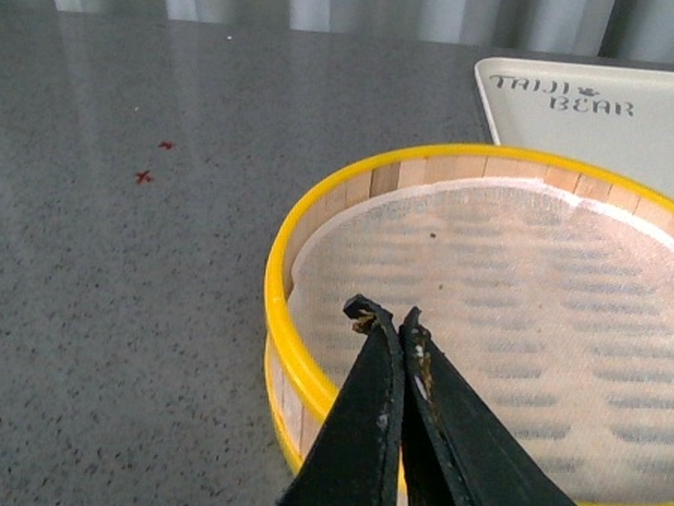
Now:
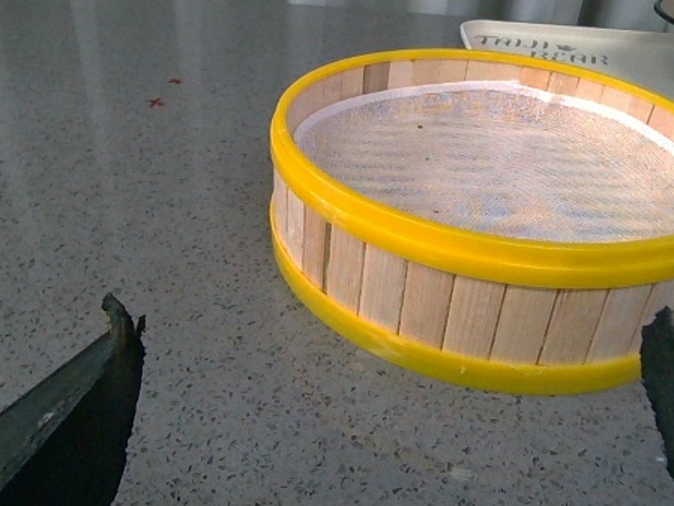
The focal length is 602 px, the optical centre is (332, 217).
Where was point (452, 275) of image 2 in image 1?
out of view
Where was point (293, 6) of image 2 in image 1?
[295, 34]
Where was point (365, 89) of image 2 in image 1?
[373, 191]
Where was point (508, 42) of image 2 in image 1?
[526, 85]
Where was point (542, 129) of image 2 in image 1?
[568, 237]
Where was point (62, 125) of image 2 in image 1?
[40, 211]
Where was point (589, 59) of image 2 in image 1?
[613, 107]
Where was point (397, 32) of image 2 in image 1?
[405, 69]
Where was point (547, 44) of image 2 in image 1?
[567, 86]
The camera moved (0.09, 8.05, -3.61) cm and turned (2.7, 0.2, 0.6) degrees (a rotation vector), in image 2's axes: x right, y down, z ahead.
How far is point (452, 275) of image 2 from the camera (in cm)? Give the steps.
In image 1: out of view, so can't triangulate
Estimated depth ≈ 21.0 cm
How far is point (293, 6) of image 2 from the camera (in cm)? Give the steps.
In image 1: (295, 34)
Lens distortion: small
With the camera's turn undone = (295, 34) rotated by (-2.7, -0.2, -0.6) degrees = (292, 65)
Disparity in y = 65 - 6 = 59 px
Pixels from centre = 65 - 217 = -152 px
Depth = (focal length · move down - pixels from centre · move ahead) / disparity = (602 · 8.05 - (-152) · (-3.61)) / 59 = (4846.1 - 548.72) / 59 = 4297.38 / 59 = 72.8 cm
